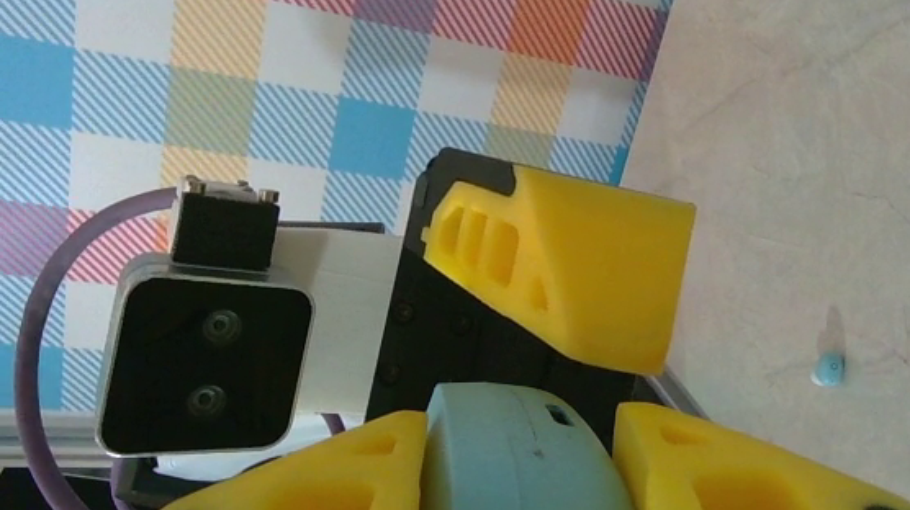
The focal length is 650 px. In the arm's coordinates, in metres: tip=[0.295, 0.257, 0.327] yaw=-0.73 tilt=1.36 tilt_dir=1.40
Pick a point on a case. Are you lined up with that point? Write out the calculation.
Case: at (521, 492)
Spot straight below the gripper: (526, 440)
Offset right in the image ~ 0.015 m
Offset up in the image ~ -0.008 m
Image right, in the arm's axes = (cos(yaw), sin(yaw)) = (cos(-0.73), sin(-0.73)) = (0.745, -0.667)
Image up, in the arm's axes = (-sin(yaw), cos(yaw)) = (0.667, 0.745)
Move = offset right * image right + offset up * image up = 0.015 * (0.745, -0.667) + (-0.008) * (0.667, 0.745) = (0.006, -0.016) m
New position = tip + move = (0.295, 0.257) + (0.006, -0.016) = (0.301, 0.241) m
Length of the move = sqrt(0.006**2 + (-0.016)**2) = 0.017 m
Lined up (within 0.02 m)? 0.017 < 0.02, so yes
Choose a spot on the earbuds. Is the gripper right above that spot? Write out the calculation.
Earbuds: at (830, 370)
Spot straight below the gripper: (526, 440)
Offset right in the image ~ -0.232 m, ignoring height (the point only appears right of the landing spot because of the viewpoint)
Offset up in the image ~ 0.094 m
Image right, in the arm's axes = (cos(yaw), sin(yaw)) = (cos(-0.73), sin(-0.73)) = (0.745, -0.667)
Image up, in the arm's axes = (-sin(yaw), cos(yaw)) = (0.667, 0.745)
Move = offset right * image right + offset up * image up = -0.232 * (0.745, -0.667) + 0.094 * (0.667, 0.745) = (-0.110, 0.225) m
New position = tip + move = (0.295, 0.257) + (-0.110, 0.225) = (0.185, 0.482) m
Length of the move = sqrt((-0.110)**2 + 0.225**2) = 0.250 m
Lined up (within 0.02 m)? 0.250 >= 0.02, so no
